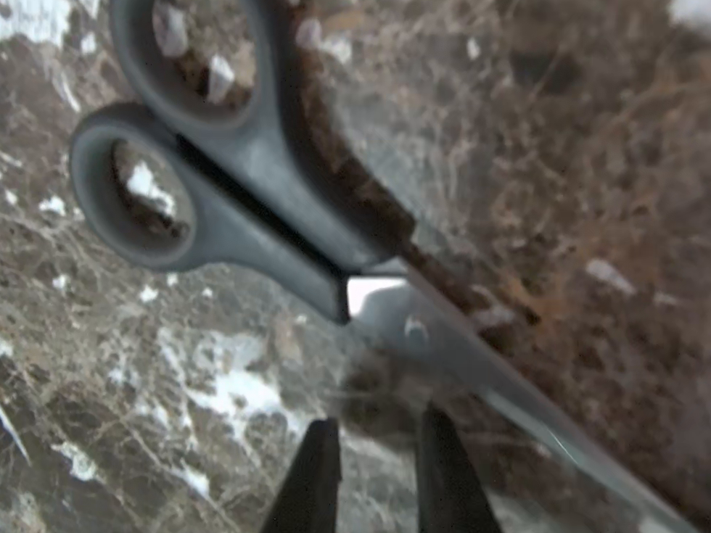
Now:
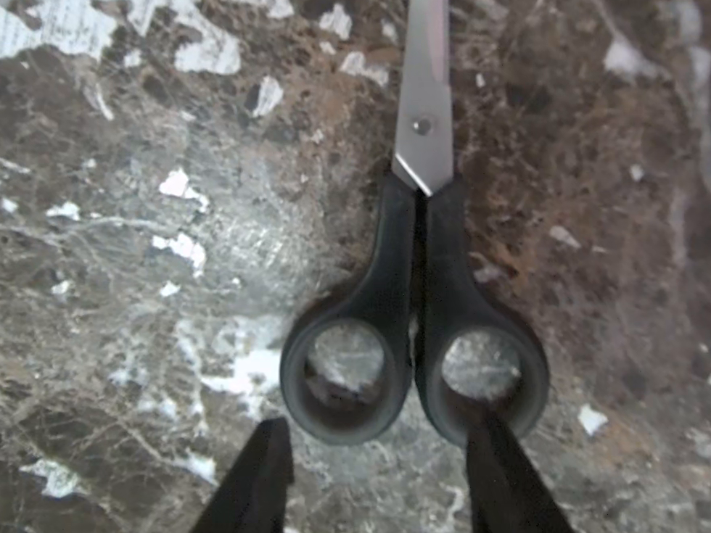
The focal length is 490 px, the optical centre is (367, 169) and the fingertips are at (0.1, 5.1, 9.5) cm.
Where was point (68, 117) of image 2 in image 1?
[43, 109]
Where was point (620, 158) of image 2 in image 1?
[702, 162]
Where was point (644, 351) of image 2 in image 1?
out of view
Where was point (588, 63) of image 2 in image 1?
[641, 13]
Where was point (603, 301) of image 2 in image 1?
[674, 374]
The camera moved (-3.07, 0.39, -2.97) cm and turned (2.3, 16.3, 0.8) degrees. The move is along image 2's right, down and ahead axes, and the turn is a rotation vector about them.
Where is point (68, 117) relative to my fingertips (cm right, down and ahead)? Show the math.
In image 1: (43, 109)
Lens distortion: small
Corrected for the turn = (43, 109) rotated by (-2.3, -16.3, -0.8) degrees = (-211, 121)
Parallax in x = -211 − 68 = -279 px
Pixels from centre = -211 − 367 = -578 px
Depth = (focal length × move right − pixels from centre × move ahead) ÷ parallax = (490 × (-3.07) − (-578) × (-2.97)) ÷ (-279) = (-1504.3 − 1716.66) ÷ (-279) = -3220.96 ÷ (-279) = 11.5 cm
Right of the camera = (x − centre x) × depth ÷ focal length = (68 − 367) × 11.5 ÷ 490 = -7.0 cm
Down from the camera = (y − centre y) × depth ÷ focal length = (117 − 169) × 11.5 ÷ 490 = -1.2 cm
From the fingertips = (right, down, depth) − fingertips = (-7.0, -1.2, 11.5) − (0.1, 5.1, 9.5) = (-7.1, -6.3, 2.0) cm
If I closed now, would that point be between the fingertips? no
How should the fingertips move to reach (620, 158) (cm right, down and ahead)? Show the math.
In image 1: (702, 162)
Lens distortion: small
Corrected for the turn = (702, 162) rotated by (-2.3, -16.3, -0.8) degrees = (527, 178)
Parallax in x = 527 − 620 = -93 px
Pixels from centre = 527 − 367 = 160 px
Depth = (focal length × move right − pixels from centre × move ahead) ÷ parallax = (490 × (-3.07) − 160 × (-2.97)) ÷ (-93) = (-1504.3 − (-475.2)) ÷ (-93) = -1029.1 ÷ (-93) = 11.1 cm
Right of the camera = (x − centre x) × depth ÷ focal length = (620 − 367) × 11.1 ÷ 490 = 5.7 cm
Down from the camera = (y − centre y) × depth ÷ focal length = (158 − 169) × 11.1 ÷ 490 = -0.2 cm
From the fingertips = (right, down, depth) − fingertips = (5.7, -0.2, 11.1) − (0.1, 5.1, 9.5) = (5.6, -5.3, 1.6) cm
If I closed now, would that point be between the fingertips? no
